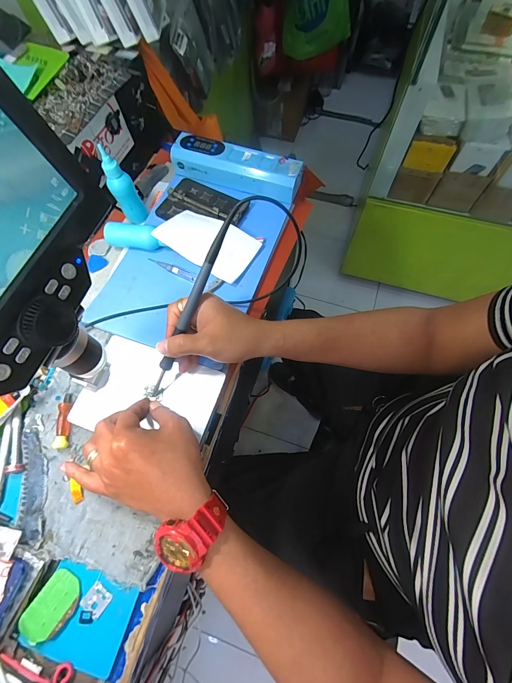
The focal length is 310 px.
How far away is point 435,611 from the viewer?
272 millimetres

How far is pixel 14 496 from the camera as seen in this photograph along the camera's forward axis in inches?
14.31

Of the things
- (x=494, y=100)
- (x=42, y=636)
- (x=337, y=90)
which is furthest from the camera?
(x=337, y=90)

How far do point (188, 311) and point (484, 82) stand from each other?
103.3 cm

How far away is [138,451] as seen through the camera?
0.297 metres

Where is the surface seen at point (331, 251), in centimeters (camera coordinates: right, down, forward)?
(35.3, -42.1, 145.5)

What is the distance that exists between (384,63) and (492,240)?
1872 mm

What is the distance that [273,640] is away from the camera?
0.875 ft

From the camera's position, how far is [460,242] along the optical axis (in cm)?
102.8

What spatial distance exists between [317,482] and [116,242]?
0.515m

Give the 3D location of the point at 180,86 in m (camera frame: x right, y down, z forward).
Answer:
(-0.172, -0.584, 0.714)

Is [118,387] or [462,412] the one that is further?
[118,387]

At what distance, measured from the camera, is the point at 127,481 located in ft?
0.979

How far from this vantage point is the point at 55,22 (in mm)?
435

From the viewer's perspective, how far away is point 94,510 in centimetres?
35.5

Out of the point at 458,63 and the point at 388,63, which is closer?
the point at 458,63

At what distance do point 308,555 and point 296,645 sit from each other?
253mm

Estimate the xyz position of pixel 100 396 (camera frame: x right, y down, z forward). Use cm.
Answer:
(-19.4, 6.9, 39.0)

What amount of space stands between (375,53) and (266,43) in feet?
5.167

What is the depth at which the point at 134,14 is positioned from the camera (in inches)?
16.91

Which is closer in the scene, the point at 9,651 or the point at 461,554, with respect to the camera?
the point at 461,554

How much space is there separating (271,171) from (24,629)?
0.624 meters

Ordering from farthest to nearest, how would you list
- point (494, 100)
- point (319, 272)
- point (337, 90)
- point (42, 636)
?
1. point (337, 90)
2. point (319, 272)
3. point (494, 100)
4. point (42, 636)
